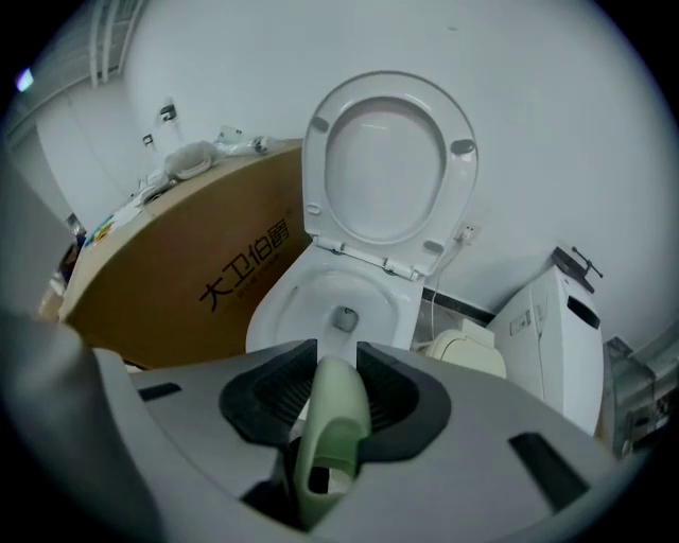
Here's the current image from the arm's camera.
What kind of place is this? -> An indoor room with plain white walls
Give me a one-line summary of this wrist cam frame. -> A gripper holds a pale green object in front of a white toilet with its lid raised, with a big cardboard box on the left and a white cabinet-like unit on the right.
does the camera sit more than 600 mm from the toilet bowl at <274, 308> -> No.
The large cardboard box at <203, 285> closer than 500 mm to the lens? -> Yes.
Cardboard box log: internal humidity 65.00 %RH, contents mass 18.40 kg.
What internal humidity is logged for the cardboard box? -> 65.00 %RH
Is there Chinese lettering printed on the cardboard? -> Yes, there are large dark Chinese characters on its side.
